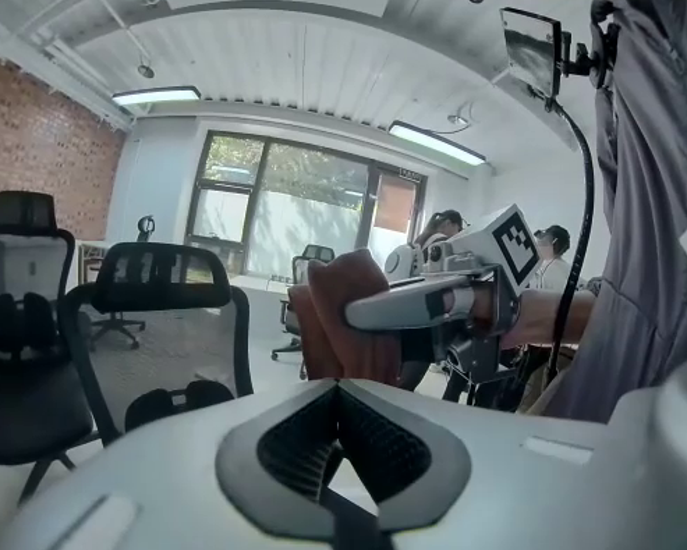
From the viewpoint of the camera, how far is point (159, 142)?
2130 mm

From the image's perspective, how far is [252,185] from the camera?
9.049 feet

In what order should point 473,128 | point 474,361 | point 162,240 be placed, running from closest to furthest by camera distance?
point 474,361 < point 473,128 < point 162,240

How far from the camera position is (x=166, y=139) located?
215.2 cm

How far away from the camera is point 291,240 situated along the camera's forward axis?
9.697 ft

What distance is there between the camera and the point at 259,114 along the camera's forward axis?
2.264 meters

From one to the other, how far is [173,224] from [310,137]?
2253mm

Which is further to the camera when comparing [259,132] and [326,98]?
[259,132]

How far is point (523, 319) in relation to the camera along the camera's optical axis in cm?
17.2

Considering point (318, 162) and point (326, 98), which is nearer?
point (326, 98)

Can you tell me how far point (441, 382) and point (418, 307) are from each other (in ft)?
7.541

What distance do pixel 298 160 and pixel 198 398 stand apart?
3.152 metres

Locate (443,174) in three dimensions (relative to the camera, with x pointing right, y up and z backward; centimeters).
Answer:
(158.9, 158.5, -297.9)

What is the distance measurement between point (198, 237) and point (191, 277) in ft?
9.337

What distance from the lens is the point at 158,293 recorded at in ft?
1.404

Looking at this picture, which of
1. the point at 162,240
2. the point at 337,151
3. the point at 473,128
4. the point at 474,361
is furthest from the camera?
the point at 337,151

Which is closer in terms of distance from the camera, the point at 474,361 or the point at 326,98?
the point at 474,361

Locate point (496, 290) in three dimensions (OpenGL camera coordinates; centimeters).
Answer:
(12.3, -1.2, -14.8)

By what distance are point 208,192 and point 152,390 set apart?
123.66 inches

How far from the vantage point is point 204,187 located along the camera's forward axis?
8.573 feet

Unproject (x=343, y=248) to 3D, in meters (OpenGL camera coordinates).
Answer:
(0.001, 0.394, -3.089)

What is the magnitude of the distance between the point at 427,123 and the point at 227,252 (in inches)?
125.76

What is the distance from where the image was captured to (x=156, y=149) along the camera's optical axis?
7.010 feet
